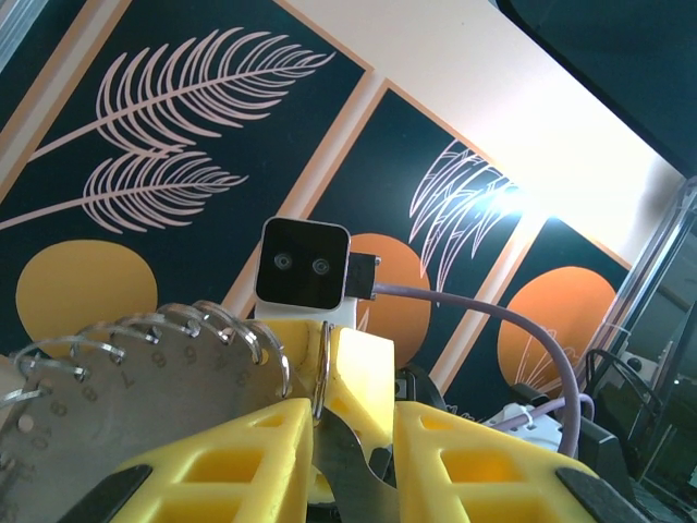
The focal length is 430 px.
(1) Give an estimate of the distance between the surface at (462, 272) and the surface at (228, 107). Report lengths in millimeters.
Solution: 444 mm or so.
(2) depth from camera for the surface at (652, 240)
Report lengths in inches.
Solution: Roughly 31.4 in.
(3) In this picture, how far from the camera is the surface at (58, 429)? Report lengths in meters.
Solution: Close to 0.096 m.
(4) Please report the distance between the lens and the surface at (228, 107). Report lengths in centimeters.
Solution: Close to 60.7 cm.
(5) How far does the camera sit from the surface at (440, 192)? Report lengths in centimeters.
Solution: I'd estimate 69.2 cm.
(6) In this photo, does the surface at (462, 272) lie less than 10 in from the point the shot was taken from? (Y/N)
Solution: N
